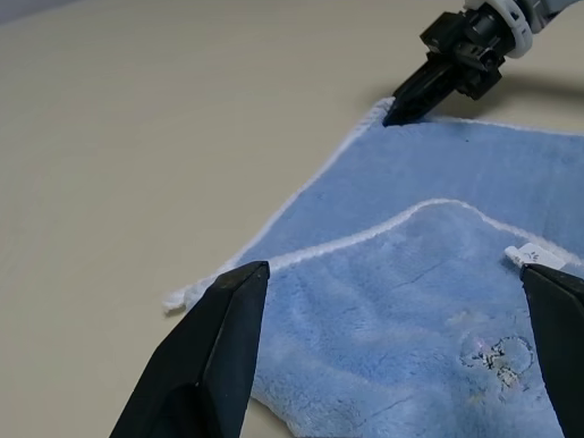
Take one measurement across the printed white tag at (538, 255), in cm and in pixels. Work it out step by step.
Physical span ≈ 3.0 cm
Edge pixels: (504, 252), (559, 257)
Span in the image = √((559 − 504)² + (257 − 252)²) = 55 px
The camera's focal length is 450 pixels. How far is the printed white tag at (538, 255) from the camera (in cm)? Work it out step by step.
Distance = focal length × physical span / span in the image = 450 × 3.0 / 55 = 24.5 cm
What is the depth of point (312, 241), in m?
0.276
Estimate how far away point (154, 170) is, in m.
0.378
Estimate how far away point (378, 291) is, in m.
0.233
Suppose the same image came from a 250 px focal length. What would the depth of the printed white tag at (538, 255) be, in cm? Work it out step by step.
Distance = focal length × physical span / span in the image = 250 × 3.0 / 55 = 13.6 cm
